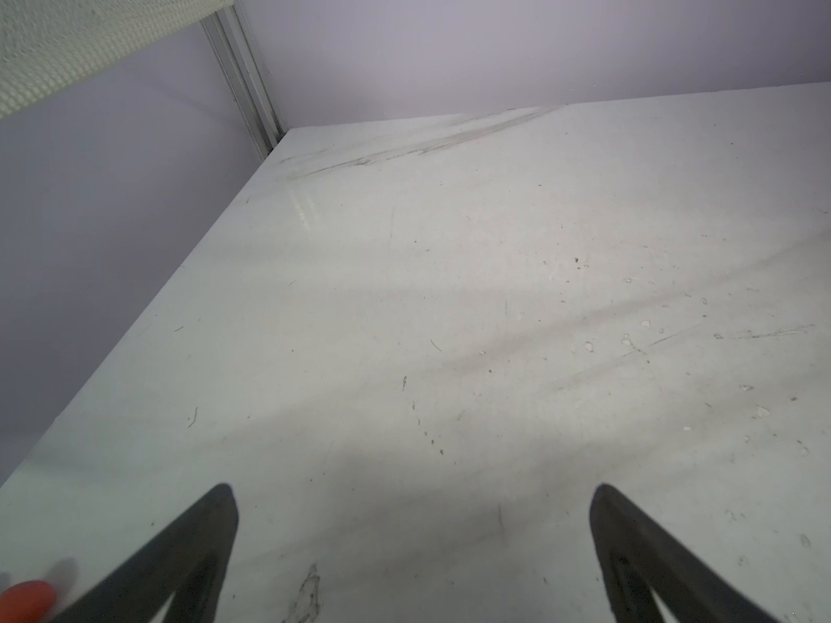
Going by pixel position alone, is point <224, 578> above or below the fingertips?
below
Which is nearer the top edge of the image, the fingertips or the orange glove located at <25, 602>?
the fingertips
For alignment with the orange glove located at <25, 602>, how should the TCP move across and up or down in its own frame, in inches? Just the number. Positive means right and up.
(-6, -3)
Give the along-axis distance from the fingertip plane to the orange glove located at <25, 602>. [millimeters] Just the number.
13
